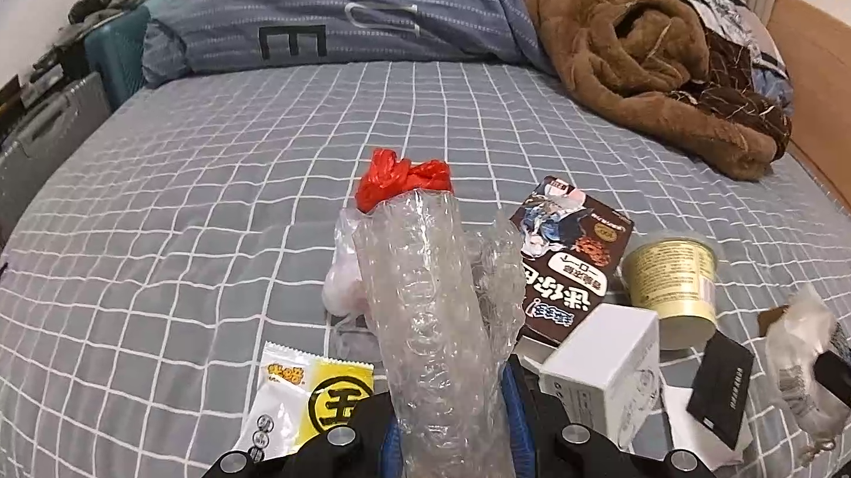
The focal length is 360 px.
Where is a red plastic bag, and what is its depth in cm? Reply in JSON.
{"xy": [389, 178], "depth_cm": 27.8}
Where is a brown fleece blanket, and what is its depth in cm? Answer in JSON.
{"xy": [630, 50], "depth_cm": 54.9}
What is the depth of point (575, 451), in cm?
6.9
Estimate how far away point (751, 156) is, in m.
0.47
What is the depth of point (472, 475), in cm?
8.9
